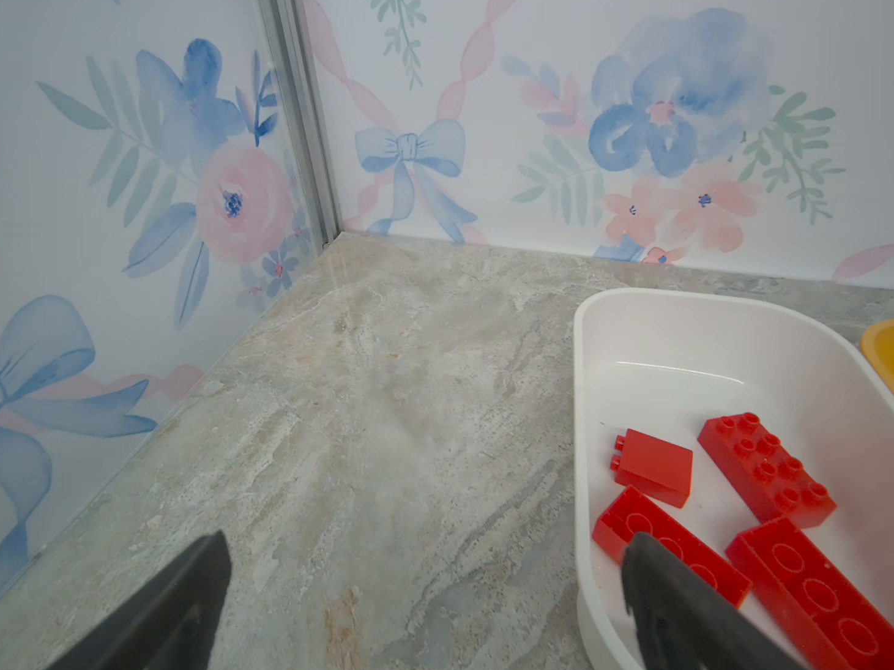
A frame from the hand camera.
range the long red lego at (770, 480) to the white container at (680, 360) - 100 mm
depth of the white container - 320 mm
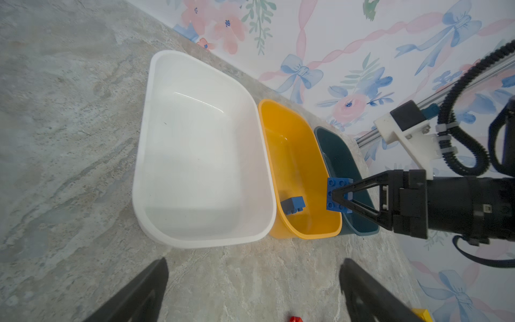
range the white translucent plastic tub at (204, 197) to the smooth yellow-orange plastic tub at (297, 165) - 243 mm
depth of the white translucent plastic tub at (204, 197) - 252 mm
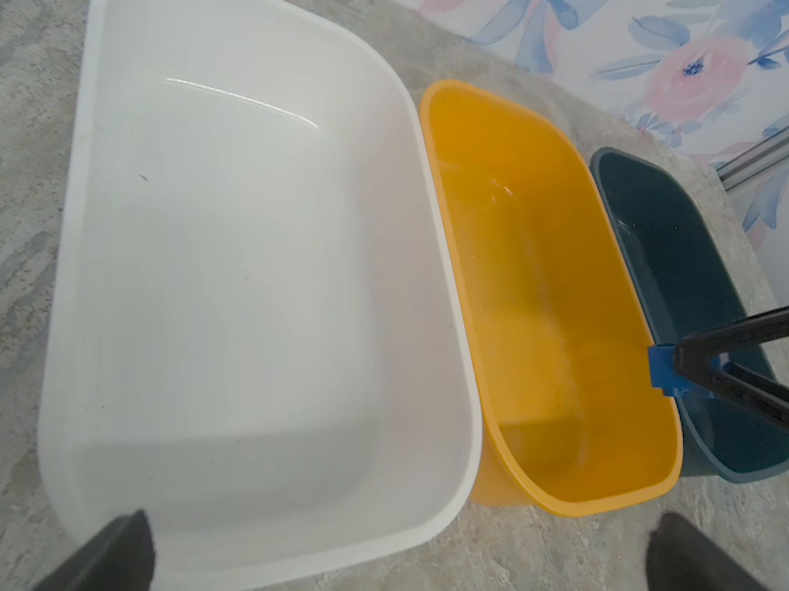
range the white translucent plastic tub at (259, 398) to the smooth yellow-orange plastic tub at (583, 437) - 225 mm
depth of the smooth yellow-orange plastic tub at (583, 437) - 350 mm
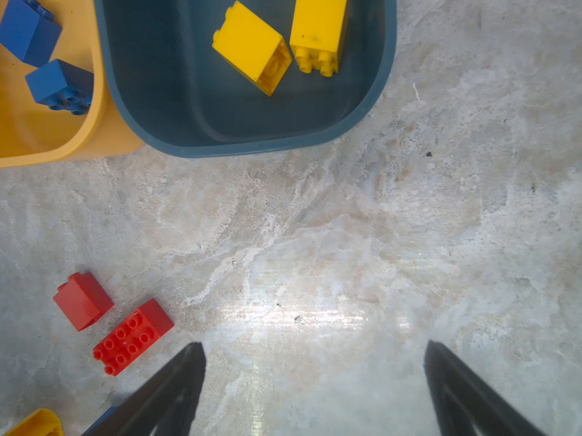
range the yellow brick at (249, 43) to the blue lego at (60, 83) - 144 mm
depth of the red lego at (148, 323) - 216 mm
